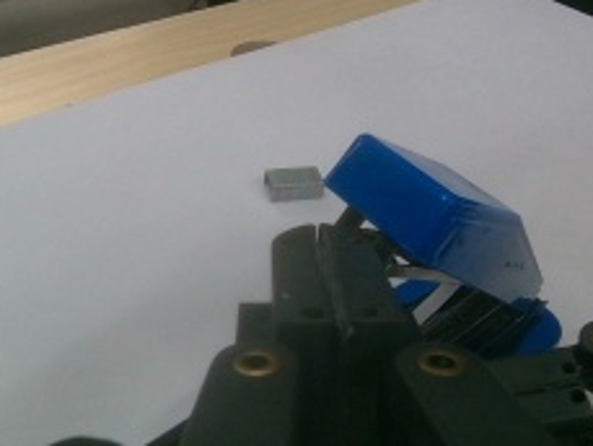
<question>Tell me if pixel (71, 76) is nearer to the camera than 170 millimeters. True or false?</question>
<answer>false</answer>
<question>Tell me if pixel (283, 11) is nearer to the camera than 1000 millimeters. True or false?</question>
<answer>true</answer>
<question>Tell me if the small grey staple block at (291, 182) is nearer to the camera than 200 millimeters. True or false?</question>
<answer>false</answer>
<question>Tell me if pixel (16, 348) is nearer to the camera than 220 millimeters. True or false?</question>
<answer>true</answer>
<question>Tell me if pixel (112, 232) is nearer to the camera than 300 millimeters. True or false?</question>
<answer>true</answer>
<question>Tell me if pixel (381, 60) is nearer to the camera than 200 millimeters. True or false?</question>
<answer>false</answer>
